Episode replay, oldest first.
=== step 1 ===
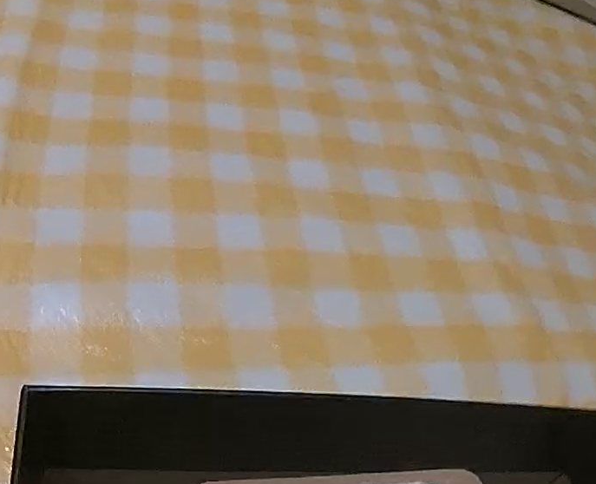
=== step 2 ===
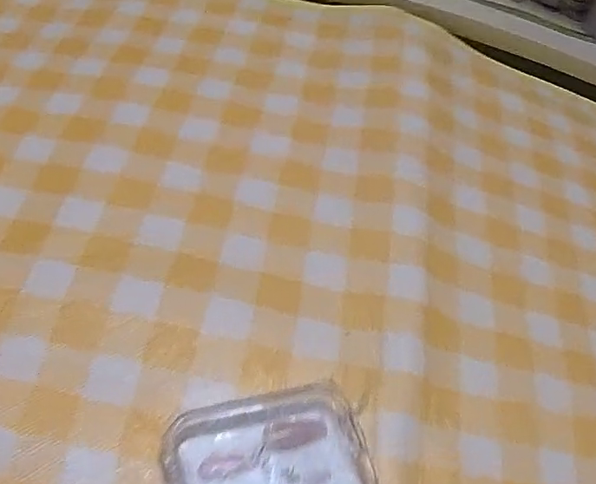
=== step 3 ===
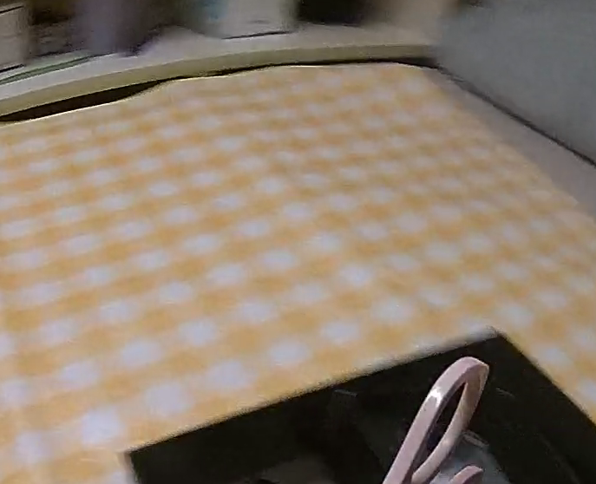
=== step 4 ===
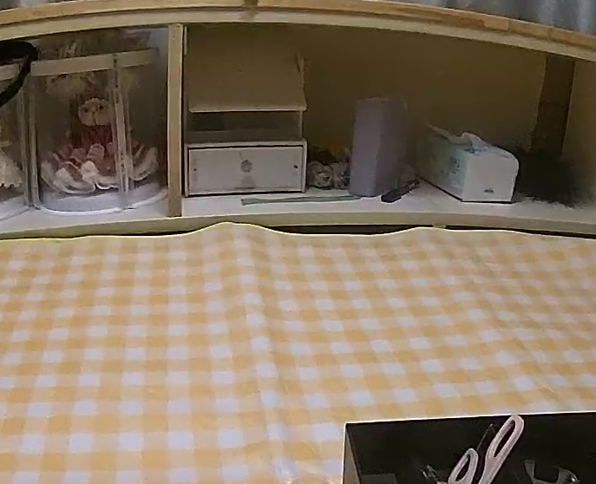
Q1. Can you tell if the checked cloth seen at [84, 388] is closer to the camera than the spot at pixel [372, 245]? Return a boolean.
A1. true

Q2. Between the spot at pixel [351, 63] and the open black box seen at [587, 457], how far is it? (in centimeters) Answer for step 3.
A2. 63 cm

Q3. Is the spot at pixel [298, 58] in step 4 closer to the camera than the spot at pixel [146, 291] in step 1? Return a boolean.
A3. false

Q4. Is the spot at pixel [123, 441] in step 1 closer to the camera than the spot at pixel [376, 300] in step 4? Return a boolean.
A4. true

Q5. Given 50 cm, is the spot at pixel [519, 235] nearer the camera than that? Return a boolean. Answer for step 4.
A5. false

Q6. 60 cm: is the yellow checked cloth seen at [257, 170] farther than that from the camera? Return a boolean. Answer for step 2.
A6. false

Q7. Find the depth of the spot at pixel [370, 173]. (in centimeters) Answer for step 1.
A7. 34 cm

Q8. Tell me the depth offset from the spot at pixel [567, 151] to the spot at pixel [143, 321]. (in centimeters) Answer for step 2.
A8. -16 cm

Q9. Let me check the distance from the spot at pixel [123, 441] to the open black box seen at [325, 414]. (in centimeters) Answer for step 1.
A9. 6 cm

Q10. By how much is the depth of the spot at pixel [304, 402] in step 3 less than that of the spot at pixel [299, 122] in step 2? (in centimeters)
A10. 9 cm

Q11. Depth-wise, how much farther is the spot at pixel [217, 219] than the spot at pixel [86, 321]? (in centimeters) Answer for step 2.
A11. 5 cm

